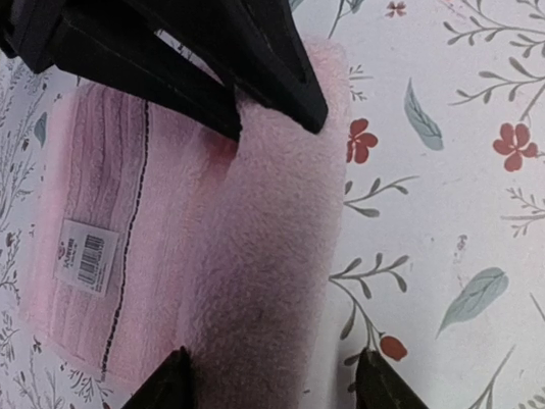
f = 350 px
To bring the white tag @ (87, 247) within the gripper's grasp, should the gripper travel toward the camera image's right side?
A. no B. yes
A

Scanning sideways across the image, starting from which edge, left or right, would the white tag @ (87, 247) turn up later?
A. left B. right
B

